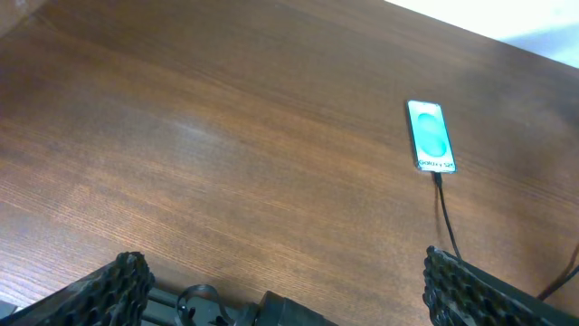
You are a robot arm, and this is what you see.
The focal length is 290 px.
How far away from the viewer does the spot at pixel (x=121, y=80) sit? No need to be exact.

48 cm

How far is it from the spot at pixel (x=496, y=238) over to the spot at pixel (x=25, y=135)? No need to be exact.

72 cm

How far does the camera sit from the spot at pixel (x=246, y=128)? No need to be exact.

47 cm

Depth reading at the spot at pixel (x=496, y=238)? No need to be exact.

46 cm

